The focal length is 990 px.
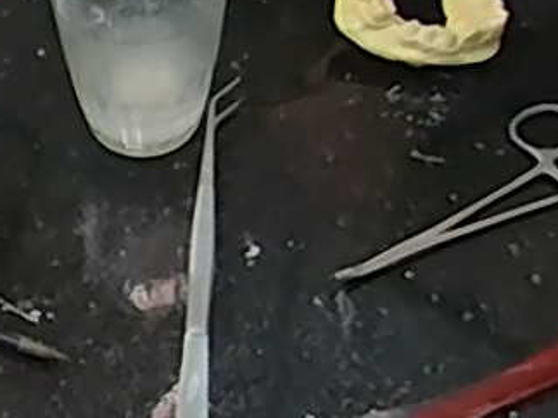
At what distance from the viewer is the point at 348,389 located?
1.087 ft

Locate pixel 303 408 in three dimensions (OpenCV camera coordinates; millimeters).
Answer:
(6, 63, 326)

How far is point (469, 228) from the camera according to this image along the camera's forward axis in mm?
377

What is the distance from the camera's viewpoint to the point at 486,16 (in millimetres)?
433

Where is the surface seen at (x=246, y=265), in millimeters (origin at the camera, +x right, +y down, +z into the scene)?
(-12, 20, 358)

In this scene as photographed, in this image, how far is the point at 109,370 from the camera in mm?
327

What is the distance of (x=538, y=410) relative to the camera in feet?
1.09

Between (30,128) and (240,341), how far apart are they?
0.415ft

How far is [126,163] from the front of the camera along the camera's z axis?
384 millimetres

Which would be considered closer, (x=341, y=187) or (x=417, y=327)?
(x=417, y=327)

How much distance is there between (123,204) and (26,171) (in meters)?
0.04

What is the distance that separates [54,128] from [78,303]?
85 millimetres

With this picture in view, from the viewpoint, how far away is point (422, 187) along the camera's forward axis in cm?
38.8

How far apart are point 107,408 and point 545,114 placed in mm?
207

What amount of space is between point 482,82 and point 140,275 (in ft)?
0.55

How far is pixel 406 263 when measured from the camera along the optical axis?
0.36 metres

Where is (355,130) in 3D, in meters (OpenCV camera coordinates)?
(0.028, -0.031, 0.402)

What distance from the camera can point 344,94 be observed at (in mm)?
419

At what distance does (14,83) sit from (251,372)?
0.543 feet
